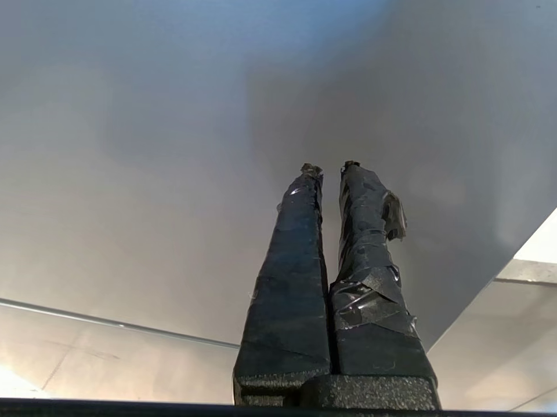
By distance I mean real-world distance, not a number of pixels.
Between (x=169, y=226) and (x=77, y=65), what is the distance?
0.457 ft

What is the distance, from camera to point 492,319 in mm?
472

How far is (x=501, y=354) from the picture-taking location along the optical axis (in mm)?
544

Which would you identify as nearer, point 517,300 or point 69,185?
point 69,185

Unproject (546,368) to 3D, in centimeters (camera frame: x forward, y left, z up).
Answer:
(57.3, -41.3, -24.7)

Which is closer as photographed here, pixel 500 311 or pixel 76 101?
pixel 76 101

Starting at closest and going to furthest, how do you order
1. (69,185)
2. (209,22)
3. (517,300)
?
1. (209,22)
2. (69,185)
3. (517,300)

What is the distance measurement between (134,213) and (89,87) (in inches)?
4.31

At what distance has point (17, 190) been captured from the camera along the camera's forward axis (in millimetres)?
321

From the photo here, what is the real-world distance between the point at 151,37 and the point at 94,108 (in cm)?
7.1

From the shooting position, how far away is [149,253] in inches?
13.97

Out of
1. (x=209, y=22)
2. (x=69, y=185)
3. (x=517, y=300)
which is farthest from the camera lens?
(x=517, y=300)

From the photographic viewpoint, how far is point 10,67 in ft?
0.819

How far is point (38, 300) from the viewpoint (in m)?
0.438

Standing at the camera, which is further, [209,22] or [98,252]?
[98,252]

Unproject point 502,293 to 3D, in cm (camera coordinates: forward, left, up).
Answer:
(42.5, -25.4, -9.7)

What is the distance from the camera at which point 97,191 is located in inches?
12.22

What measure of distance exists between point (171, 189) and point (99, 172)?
5.8 centimetres

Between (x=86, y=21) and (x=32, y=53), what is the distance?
4.8 cm

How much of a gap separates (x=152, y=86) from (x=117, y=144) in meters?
0.059

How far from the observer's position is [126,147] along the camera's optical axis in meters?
0.277

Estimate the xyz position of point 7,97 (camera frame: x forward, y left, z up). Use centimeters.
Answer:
(26.5, 18.9, 7.7)

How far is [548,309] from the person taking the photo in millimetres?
442
